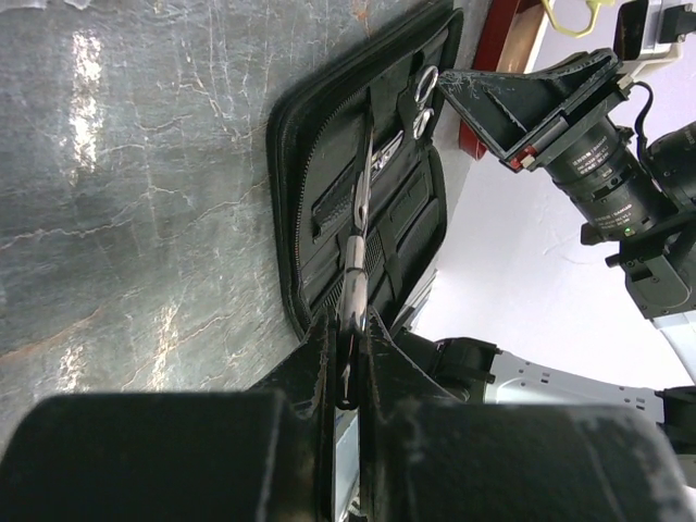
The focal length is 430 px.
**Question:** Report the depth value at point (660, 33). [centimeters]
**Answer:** Around 30.2 centimeters

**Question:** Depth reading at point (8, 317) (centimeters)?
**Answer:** Around 9.5 centimeters

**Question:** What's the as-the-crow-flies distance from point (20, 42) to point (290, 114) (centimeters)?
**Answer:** Around 9.6 centimeters

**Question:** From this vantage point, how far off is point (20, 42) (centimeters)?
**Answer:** Around 7.9 centimeters

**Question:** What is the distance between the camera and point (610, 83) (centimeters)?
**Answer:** Around 30.0 centimeters

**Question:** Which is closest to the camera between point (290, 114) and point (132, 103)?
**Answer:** Point (132, 103)

